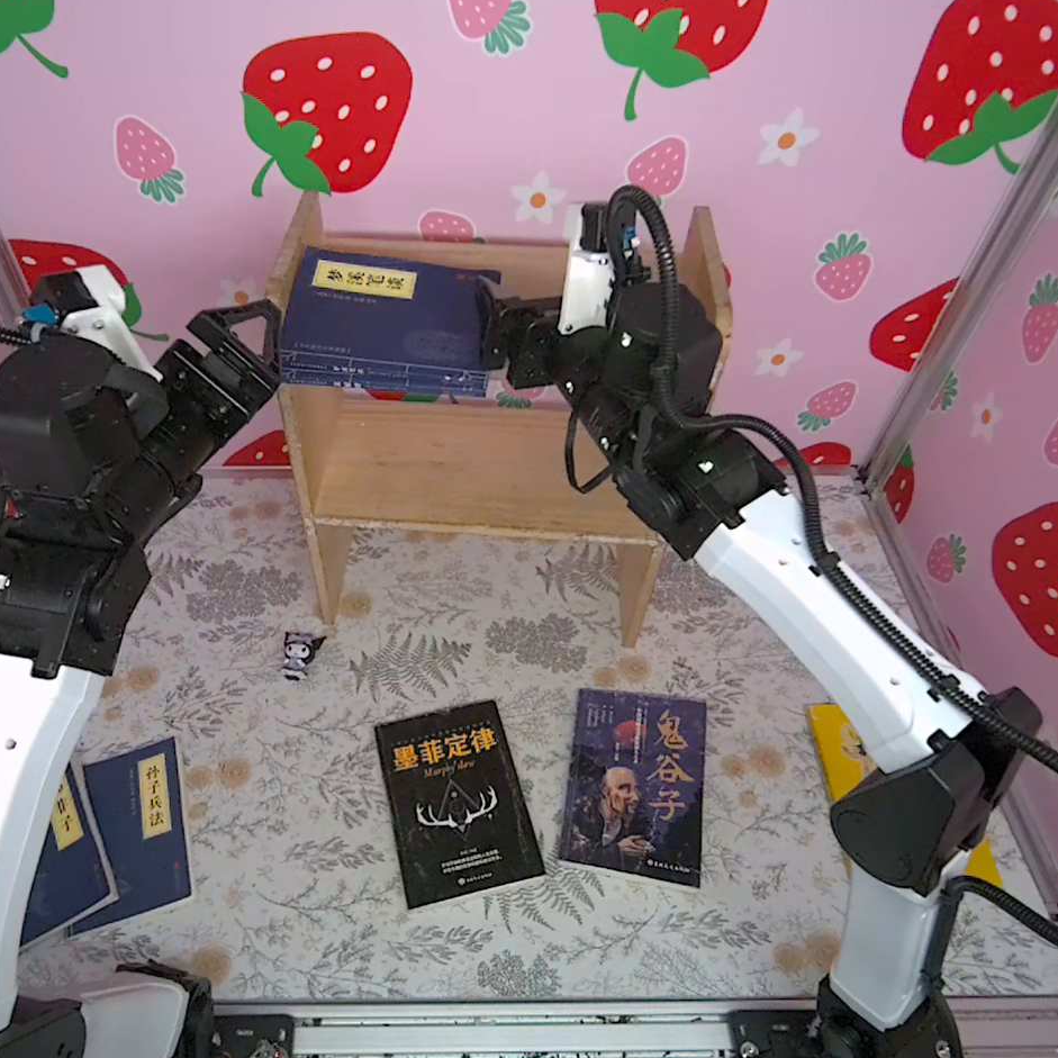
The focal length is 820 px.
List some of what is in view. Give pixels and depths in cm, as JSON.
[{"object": "Kuromi toy figurine", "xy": [297, 651], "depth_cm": 101.0}, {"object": "black antler cover book", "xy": [460, 819], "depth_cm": 88.6}, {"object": "dark old man book", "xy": [634, 795], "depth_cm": 90.3}]
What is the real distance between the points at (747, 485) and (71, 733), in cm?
43.3
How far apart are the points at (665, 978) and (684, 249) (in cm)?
72.6
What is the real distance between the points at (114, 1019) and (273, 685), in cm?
48.5
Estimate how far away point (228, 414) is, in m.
0.53
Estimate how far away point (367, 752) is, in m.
0.96
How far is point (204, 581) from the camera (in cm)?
111.8
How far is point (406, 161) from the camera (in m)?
0.92
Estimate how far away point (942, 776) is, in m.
0.45
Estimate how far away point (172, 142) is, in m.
0.91
